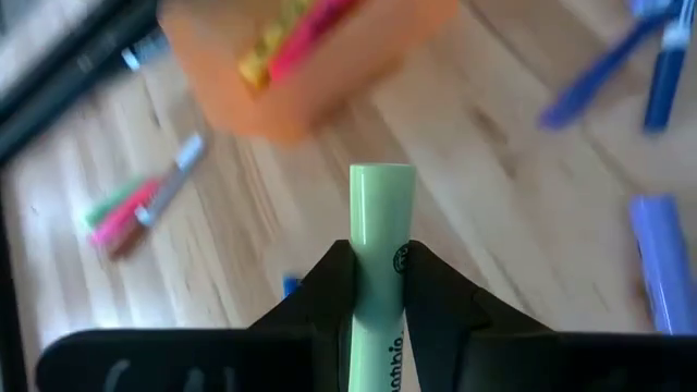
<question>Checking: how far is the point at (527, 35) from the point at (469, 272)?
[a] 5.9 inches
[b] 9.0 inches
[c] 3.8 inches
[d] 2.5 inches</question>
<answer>[a]</answer>
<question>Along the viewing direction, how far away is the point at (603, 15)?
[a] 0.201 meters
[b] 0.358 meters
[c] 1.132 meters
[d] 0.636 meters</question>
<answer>[a]</answer>
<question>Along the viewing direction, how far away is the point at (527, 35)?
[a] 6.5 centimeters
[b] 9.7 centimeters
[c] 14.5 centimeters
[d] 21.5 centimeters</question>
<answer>[d]</answer>
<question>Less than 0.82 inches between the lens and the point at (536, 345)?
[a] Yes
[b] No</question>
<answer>[b]</answer>
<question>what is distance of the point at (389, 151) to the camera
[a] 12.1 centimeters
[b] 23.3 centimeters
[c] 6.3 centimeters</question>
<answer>[b]</answer>
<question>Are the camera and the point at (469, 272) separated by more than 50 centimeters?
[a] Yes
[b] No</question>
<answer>[b]</answer>
